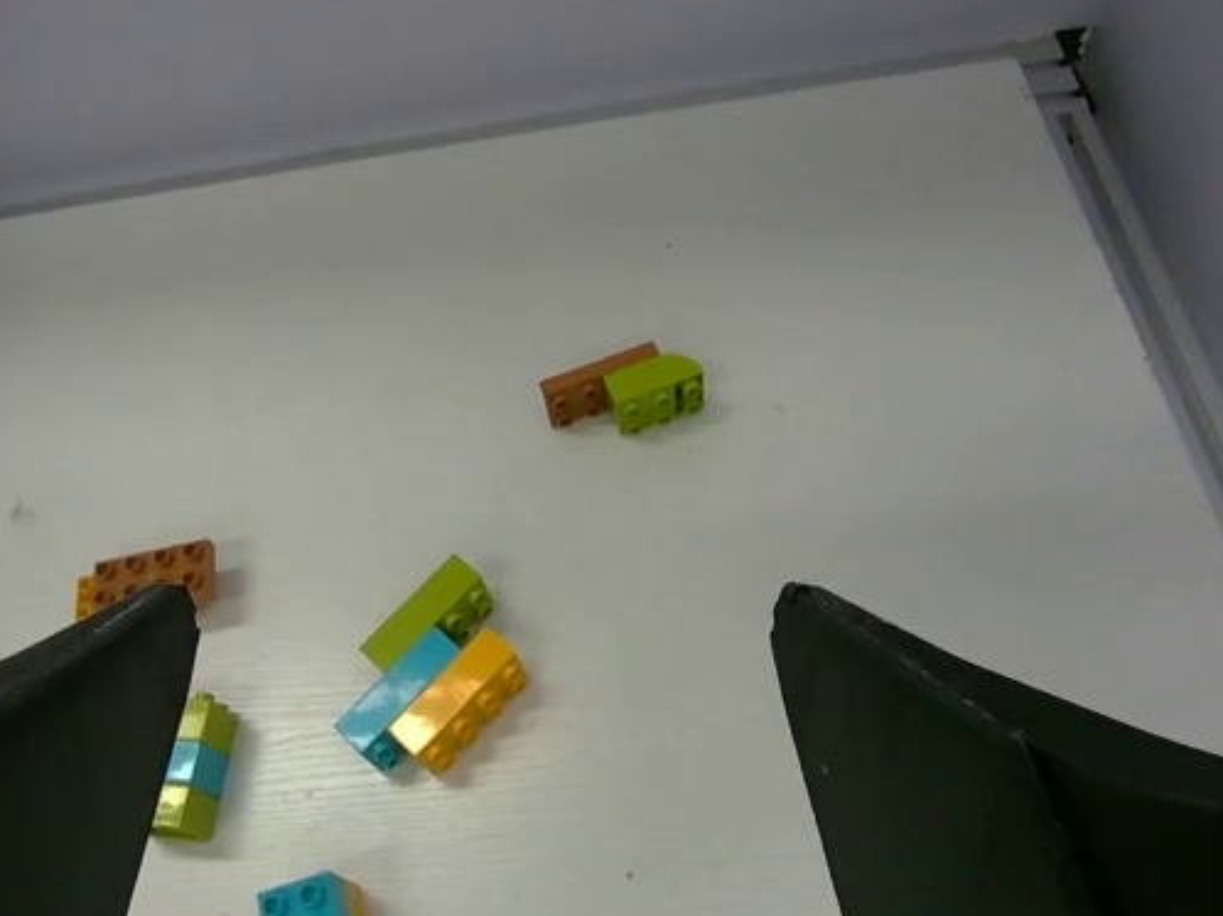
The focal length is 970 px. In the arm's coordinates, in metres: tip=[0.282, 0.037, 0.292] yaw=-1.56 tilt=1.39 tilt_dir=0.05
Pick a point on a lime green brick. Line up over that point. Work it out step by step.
Lime green brick: at (450, 602)
Where the gripper would land: (630, 878)
Gap right in the picture ≈ -0.071 m
Gap up in the picture ≈ 0.116 m
Picture right, in the arm's axes = (cos(yaw), sin(yaw)) = (cos(-1.56), sin(-1.56)) = (0.011, -1.000)
Picture up, in the arm's axes = (-sin(yaw), cos(yaw)) = (1.000, 0.011)
Move = gap right × picture right + gap up × picture up = -0.071 × (0.011, -1.000) + 0.116 × (1.000, 0.011) = (0.115, 0.072) m
New position = tip + move = (0.282, 0.037) + (0.115, 0.072) = (0.397, 0.109) m
Distance to move = √(0.115² + 0.072²) = 0.136 m
Lined up before moving (within 0.02 m)? 0.136 ≥ 0.02, so no
